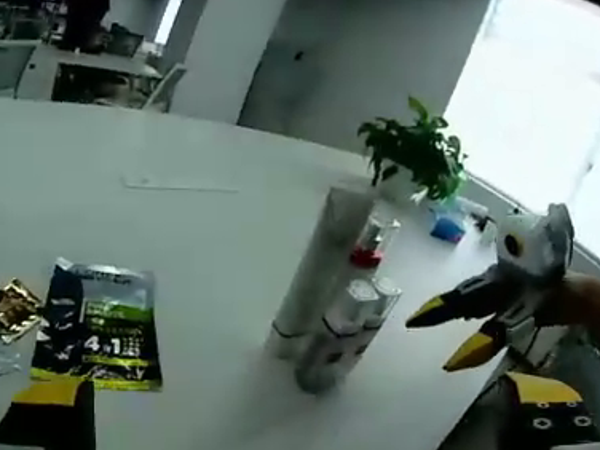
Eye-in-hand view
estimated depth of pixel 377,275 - 0.586 metres
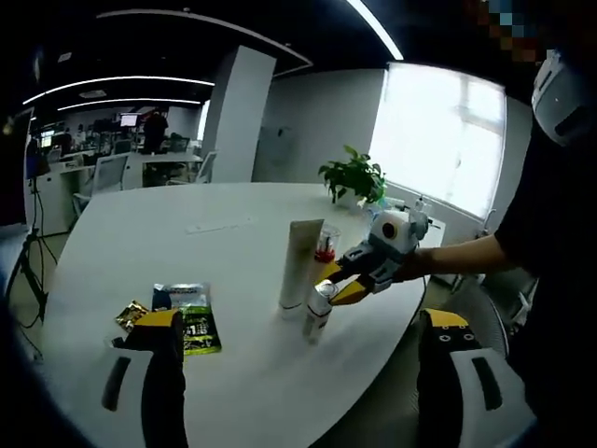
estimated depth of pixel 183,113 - 4.655 metres
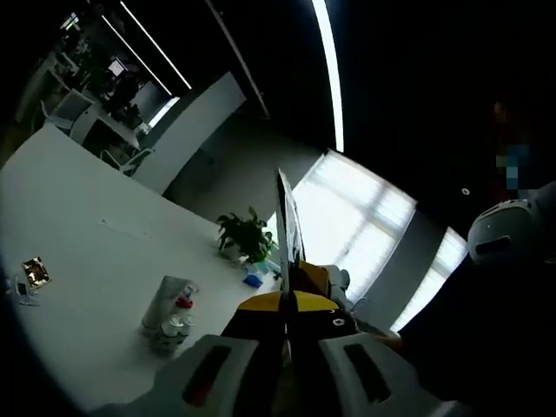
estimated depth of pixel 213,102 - 2.617 metres
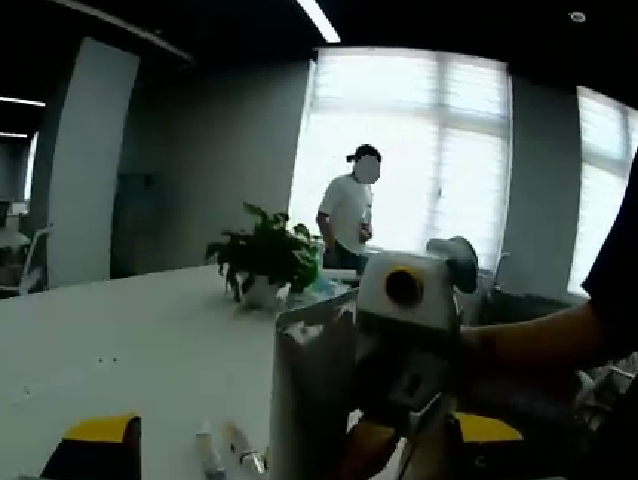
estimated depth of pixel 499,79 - 2.112 metres
